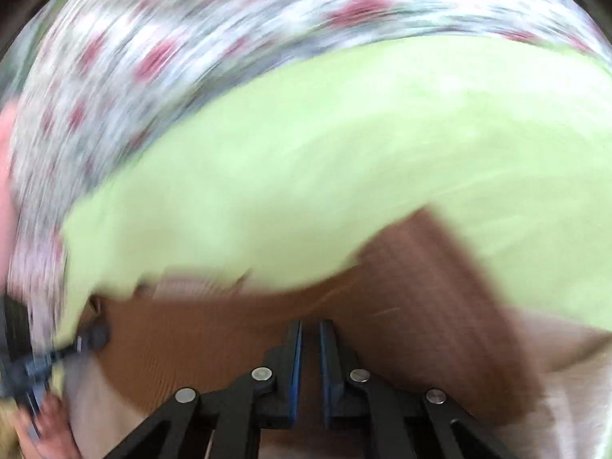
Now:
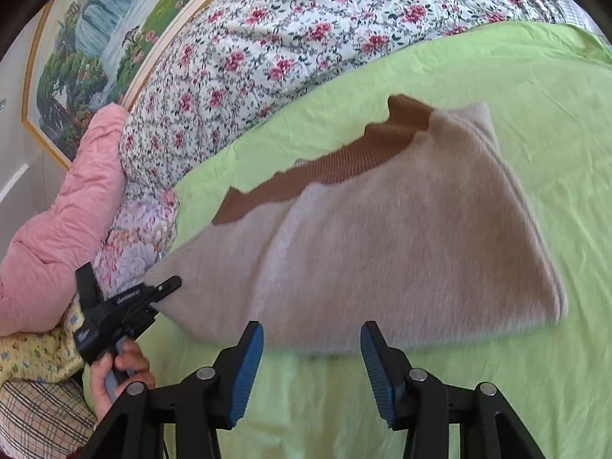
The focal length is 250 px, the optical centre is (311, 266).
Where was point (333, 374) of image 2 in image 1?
out of view
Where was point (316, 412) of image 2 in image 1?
out of view
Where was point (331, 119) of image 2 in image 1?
[233, 177]
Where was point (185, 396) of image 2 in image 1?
on the gripper
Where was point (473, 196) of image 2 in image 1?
out of view
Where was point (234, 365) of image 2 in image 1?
on the gripper
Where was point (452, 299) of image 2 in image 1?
out of view
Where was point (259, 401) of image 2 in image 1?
out of view
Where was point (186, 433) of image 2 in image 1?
on the gripper
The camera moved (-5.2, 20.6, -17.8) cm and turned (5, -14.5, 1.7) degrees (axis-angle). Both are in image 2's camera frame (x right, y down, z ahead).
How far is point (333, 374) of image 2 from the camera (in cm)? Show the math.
Match in image 1: out of view, so can't triangulate
Depth by eye: about 17.8 cm
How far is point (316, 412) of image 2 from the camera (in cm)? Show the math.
Match in image 1: out of view, so can't triangulate
Depth by eye: about 16.8 cm
